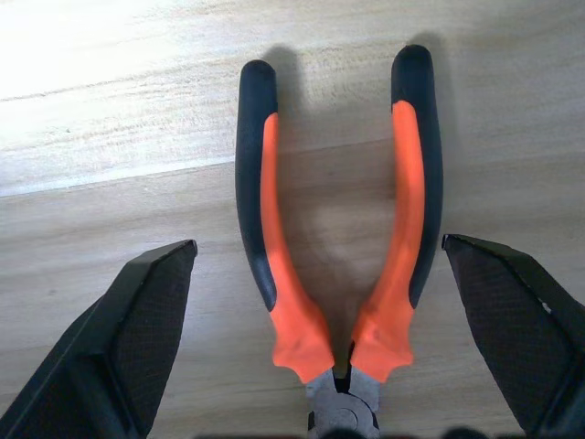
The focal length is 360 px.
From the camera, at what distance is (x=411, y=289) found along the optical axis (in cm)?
11.3

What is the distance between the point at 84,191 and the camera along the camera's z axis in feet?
0.457

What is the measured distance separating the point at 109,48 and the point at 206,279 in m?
0.093

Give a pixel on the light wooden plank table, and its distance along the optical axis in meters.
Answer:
[110, 110], 0.134 meters

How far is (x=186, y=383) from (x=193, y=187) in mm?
80

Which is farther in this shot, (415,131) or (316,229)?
(316,229)

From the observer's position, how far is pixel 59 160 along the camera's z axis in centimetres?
13.8

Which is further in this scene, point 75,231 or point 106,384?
point 75,231

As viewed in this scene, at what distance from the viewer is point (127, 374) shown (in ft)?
0.208

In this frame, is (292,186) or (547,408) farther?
(292,186)

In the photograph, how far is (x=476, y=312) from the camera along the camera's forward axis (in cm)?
8.8

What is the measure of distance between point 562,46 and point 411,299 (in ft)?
0.317

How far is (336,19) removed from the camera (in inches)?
4.87

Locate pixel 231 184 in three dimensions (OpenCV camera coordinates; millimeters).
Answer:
(-21, -14, 135)

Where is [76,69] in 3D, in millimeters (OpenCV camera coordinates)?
(-78, -57, 132)

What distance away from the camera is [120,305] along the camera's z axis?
6.6cm

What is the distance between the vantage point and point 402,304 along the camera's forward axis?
0.371 ft

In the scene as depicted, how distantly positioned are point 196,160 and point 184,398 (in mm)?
97
